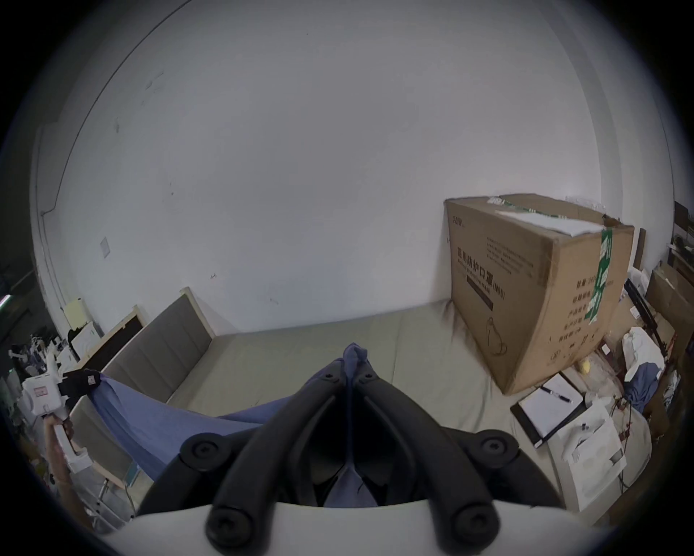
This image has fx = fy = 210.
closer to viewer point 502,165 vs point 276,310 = point 502,165
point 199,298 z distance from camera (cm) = 109.0
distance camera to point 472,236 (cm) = 61.2
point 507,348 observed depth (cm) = 45.2
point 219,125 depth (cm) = 66.5
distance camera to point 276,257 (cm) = 94.7
